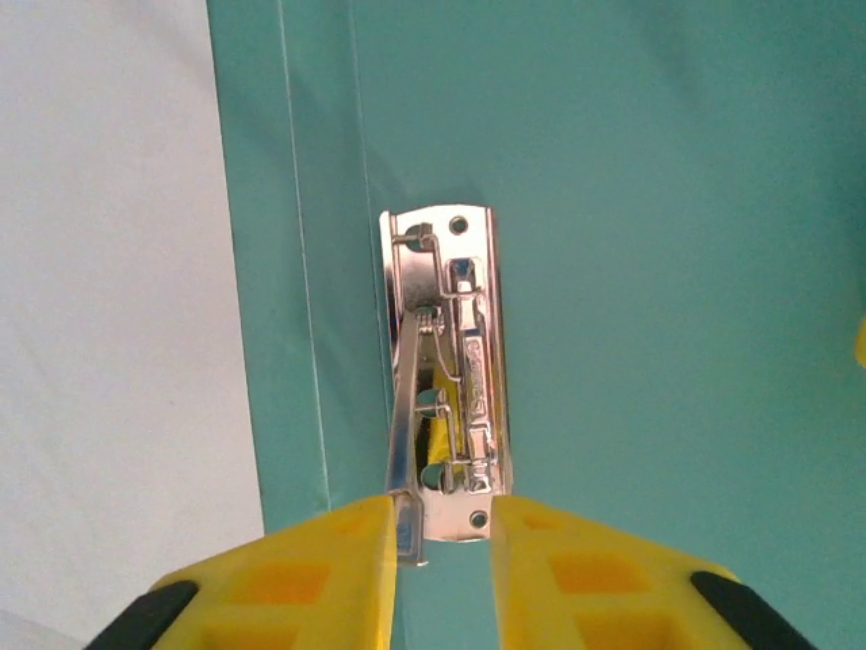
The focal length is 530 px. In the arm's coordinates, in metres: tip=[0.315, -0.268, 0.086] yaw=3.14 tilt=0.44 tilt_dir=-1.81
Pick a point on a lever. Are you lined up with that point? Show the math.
Lever: pixel (403, 420)
Spot straight below the gripper: (419, 440)
Offset right in the image ≈ -0.005 m
Offset up in the image ≈ 0.007 m
Image right, in the arm's axes = (cos(yaw), sin(yaw)) = (cos(3.14), sin(3.14)) = (-1.000, 0.002)
Image up, in the arm's axes = (-sin(yaw), cos(yaw)) = (-0.002, -1.000)
Move = offset right × image right + offset up × image up = -0.005 × (-1.000, 0.002) + 0.007 × (-0.002, -1.000) = (0.005, -0.007) m
Target = tip + move = (0.315, -0.268) + (0.005, -0.007) = (0.320, -0.275) m
Distance to move = √(0.005² + (-0.007)²) = 0.009 m
Lined up (within 0.02 m)? 0.009 < 0.02, so yes
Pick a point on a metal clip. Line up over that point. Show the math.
Metal clip: pixel (447, 379)
Spot straight below the gripper: (419, 440)
Offset right in the image ≈ 0.008 m
Offset up in the image ≈ 0.017 m
Image right, in the arm's axes = (cos(yaw), sin(yaw)) = (cos(3.14), sin(3.14)) = (-1.000, 0.002)
Image up, in the arm's axes = (-sin(yaw), cos(yaw)) = (-0.002, -1.000)
Move = offset right × image right + offset up × image up = 0.008 × (-1.000, 0.002) + 0.017 × (-0.002, -1.000) = (-0.008, -0.017) m
Target = tip + move = (0.315, -0.268) + (-0.008, -0.017) = (0.307, -0.285) m
Distance to move = √((-0.008)² + (-0.017)²) = 0.019 m
Already lined up (within 0.02 m)? 0.019 < 0.02, so yes
